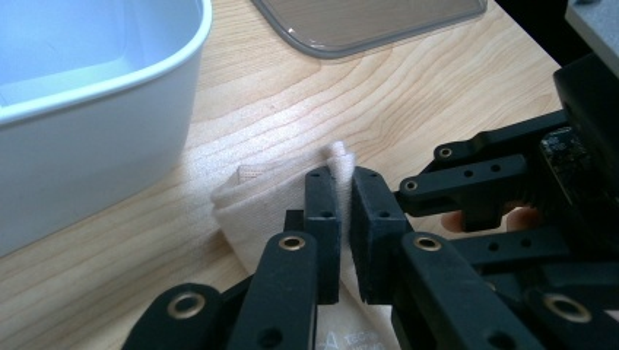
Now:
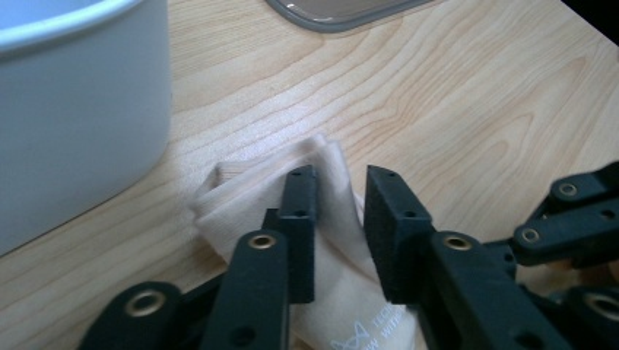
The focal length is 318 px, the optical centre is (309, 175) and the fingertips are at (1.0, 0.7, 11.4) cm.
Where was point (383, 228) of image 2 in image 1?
[360, 228]
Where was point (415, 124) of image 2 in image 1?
[395, 146]
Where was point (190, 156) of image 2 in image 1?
[200, 163]
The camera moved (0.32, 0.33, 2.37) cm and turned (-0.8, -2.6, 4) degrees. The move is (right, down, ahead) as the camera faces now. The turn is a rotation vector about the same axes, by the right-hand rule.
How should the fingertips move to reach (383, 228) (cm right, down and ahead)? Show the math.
In image 1: (360, 228)
Lens distortion: small
Corrected for the turn = (360, 228) rotated by (0.8, 2.6, -4) degrees = (378, 220)
Disparity in y = 220 - 228 = -8 px, too small to triangulate
Depth by eye ≈ 8.2 cm
Right of the camera = (x - centre x) * depth / focal length = (383 - 309) * 8.2 / 318 = 1.9 cm
Down from the camera = (y - centre y) * depth / focal length = (228 - 175) * 8.2 / 318 = 1.4 cm
From the fingertips = (right, down, depth) - fingertips = (1.9, 1.4, 8.2) - (1.0, 0.7, 11.4) = (0.9, 0.7, -3.2) cm
Would closing now pinch that exact spot? maybe
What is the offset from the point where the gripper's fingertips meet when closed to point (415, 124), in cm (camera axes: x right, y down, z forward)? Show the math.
In image 1: (395, 146)
Lens distortion: small
Corrected for the turn = (395, 146) rotated by (0.8, 2.6, -4) degrees = (408, 135)
Disparity in y = 135 - 124 = 11 px
Pixels from centre = 135 - 175 = -40 px
Depth = (focal length * move down - pixels from centre * move ahead) / disparity = (318 * 0.33 - (-40) * 2.37) / 11 = (104.94 - (-94.8)) / 11 = 199.74 / 11 = 18.2 cm
Right of the camera = (x - centre x) * depth / focal length = (415 - 309) * 18.2 / 318 = 6.1 cm
Down from the camera = (y - centre y) * depth / focal length = (124 - 175) * 18.2 / 318 = -2.9 cm
From the fingertips = (right, down, depth) - fingertips = (6.1, -2.9, 18.2) - (1.0, 0.7, 11.4) = (5.1, -3.6, 6.8) cm
Would closing now pinch that exact spot? no
